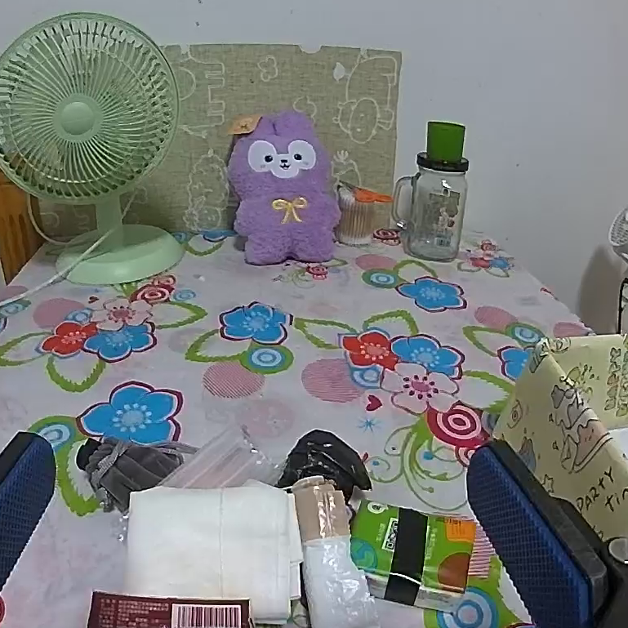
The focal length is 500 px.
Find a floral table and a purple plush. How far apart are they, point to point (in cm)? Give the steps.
Floral table: pixel (255, 327), depth ≈ 51.0 cm
Purple plush: pixel (283, 189), depth ≈ 63.6 cm
Gap across the image ≈ 17.3 cm
Depth gap = 63.6 - 51.0 = 12.6 cm
Distance = sqrt(gap across the image^2 + depth gap^2) = sqrt(17.3^2 + 12.6^2) = 21.4 cm
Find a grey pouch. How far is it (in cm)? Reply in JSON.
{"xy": [132, 463], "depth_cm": 30.0}
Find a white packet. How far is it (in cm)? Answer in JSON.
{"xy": [340, 594], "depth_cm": 21.7}
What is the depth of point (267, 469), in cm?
32.5
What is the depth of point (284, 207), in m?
0.634
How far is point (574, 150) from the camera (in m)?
0.747
